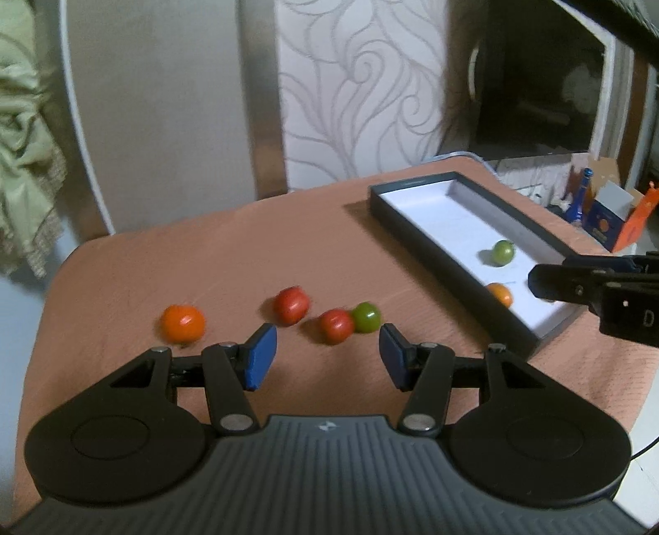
depth of the spot at 351,27
(Unit: centimeters) Round it. Format: JSON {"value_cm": 45}
Is the spot at 193,41 out past 20 cm from the camera? Format: JSON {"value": true}
Which is farther out, the spot at 370,340 or the spot at 156,110? Format: JSON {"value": "spot at 156,110"}
Who is nearer to the camera, the spot at 539,355 or the spot at 538,187? Format: JSON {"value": "spot at 539,355"}
How far apart, point to point, are the spot at 351,27 and the spot at 193,41, in centimeters? Round it. Format: JSON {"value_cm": 30}
